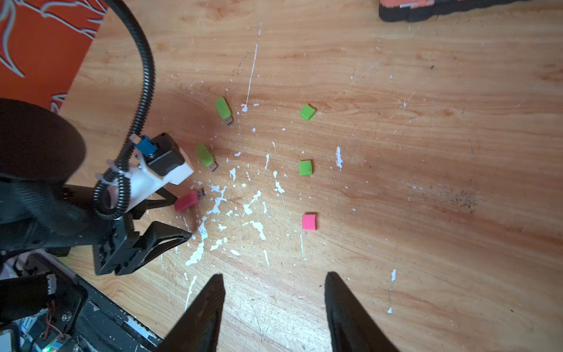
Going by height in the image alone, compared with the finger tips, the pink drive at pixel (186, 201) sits higher.
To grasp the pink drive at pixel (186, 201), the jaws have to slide left.
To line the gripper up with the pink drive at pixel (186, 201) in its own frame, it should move 0.146 metres left and 0.095 metres down.
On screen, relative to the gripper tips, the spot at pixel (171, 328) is lower.
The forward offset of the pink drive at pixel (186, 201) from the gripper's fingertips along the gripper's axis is 0.203 metres.
